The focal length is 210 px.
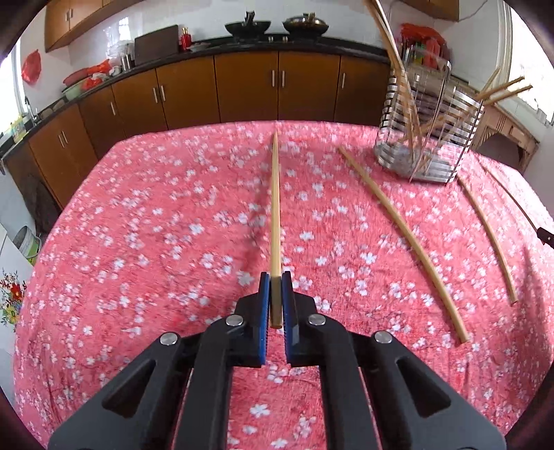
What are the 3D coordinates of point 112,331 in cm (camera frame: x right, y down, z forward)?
(-11.9, 7.7, 10.6)

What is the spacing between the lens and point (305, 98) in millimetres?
1156

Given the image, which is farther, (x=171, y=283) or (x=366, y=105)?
(x=366, y=105)

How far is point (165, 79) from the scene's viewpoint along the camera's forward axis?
0.94 meters

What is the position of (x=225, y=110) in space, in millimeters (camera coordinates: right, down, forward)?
(-317, -718, 1179)

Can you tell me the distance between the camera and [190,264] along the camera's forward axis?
14.8cm

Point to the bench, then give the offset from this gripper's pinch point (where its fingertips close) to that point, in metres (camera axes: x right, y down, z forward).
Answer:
[139, 242], offset (-0.120, -0.019, 0.029)

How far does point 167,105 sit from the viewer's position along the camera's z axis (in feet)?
3.53

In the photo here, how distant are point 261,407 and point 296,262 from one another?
10.2 cm

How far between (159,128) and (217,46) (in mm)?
673

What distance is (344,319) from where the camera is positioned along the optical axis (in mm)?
122

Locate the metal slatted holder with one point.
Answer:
[429,138]

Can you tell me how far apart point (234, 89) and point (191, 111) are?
0.30m

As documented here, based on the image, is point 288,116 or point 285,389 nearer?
point 285,389

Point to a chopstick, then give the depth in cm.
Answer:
(275, 208), 16.6 cm

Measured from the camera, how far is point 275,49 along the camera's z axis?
0.91 m

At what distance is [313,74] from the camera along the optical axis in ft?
3.38

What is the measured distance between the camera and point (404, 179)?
0.23 meters

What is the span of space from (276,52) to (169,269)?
1.28m
